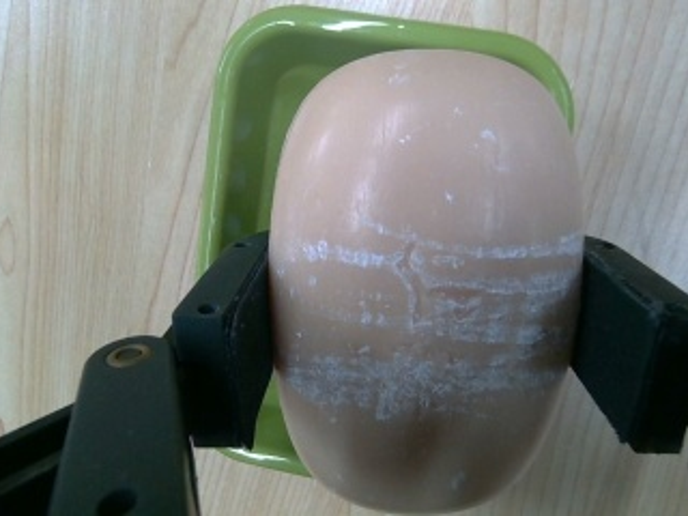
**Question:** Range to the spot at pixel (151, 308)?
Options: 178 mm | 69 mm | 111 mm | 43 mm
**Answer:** 178 mm

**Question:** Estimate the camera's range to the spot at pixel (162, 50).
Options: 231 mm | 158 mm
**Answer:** 158 mm

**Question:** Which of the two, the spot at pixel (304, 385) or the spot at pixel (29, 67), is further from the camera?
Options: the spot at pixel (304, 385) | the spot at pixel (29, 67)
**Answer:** the spot at pixel (29, 67)

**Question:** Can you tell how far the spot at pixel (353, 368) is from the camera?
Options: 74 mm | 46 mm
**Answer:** 74 mm

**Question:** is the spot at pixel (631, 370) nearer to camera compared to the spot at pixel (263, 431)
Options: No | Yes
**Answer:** Yes

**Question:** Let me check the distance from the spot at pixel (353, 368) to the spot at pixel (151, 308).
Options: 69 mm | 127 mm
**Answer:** 127 mm

